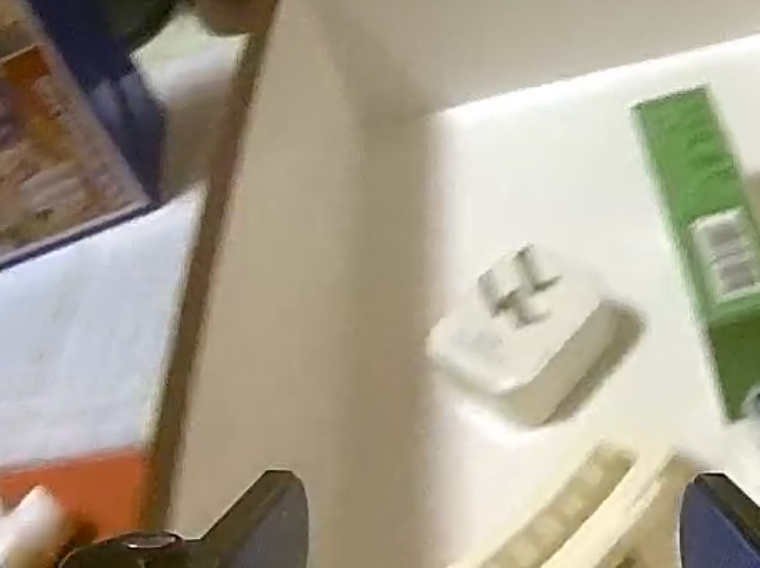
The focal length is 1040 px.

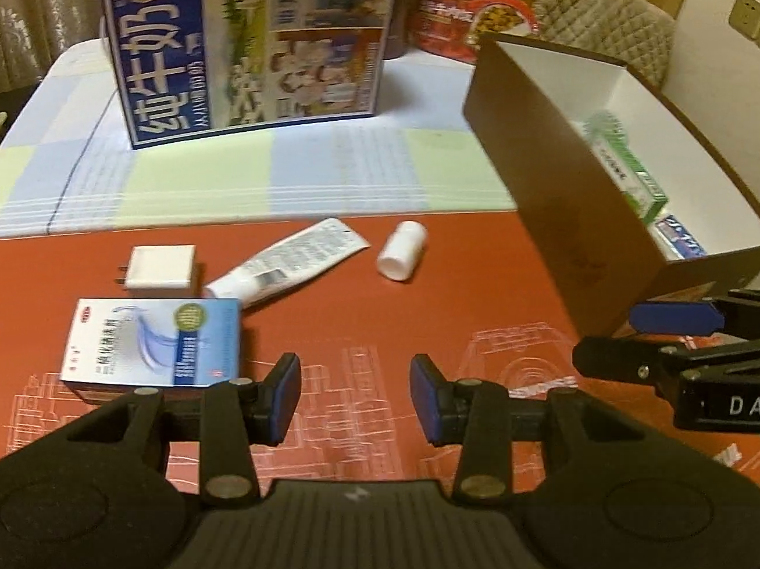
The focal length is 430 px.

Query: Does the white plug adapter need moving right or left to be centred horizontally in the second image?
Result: right
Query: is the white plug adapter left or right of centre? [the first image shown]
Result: right
